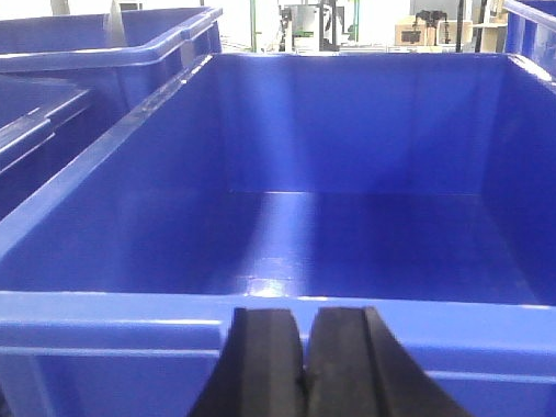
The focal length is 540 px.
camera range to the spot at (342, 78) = 60.0 cm
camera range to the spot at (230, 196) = 65.2 cm
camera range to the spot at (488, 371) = 18.3 cm
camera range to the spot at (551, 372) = 18.2 cm
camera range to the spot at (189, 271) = 49.4 cm
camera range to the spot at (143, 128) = 40.1 cm
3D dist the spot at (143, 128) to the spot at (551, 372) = 31.2 cm
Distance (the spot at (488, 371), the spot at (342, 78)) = 46.3 cm
